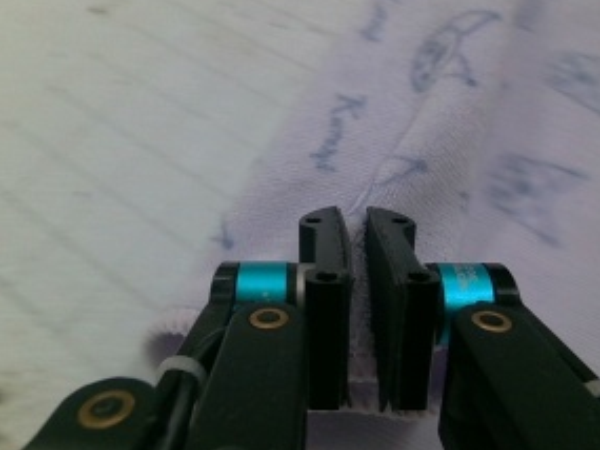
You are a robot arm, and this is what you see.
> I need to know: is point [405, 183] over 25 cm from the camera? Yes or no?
No.
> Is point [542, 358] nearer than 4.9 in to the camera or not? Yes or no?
Yes.
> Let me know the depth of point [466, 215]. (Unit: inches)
5.0 in.
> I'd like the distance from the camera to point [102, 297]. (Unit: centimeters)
13.0 cm.
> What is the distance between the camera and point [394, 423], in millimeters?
96 mm.
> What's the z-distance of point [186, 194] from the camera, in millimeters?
145 mm.
